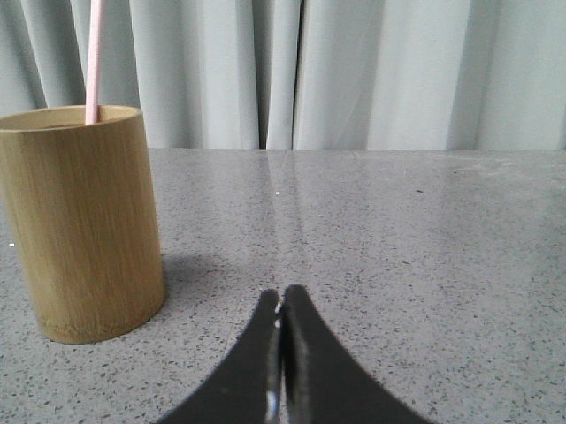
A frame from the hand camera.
Operator: If I'm looking through this camera, how far away is the point at (x=134, y=47)?
Robot: 66.2cm
Operator: Please tell me the depth of the point at (x=463, y=345) as seen from the camera.
Robot: 25.2cm
Operator: Give me the range from the camera to the point at (x=51, y=260).
Robot: 23.8cm
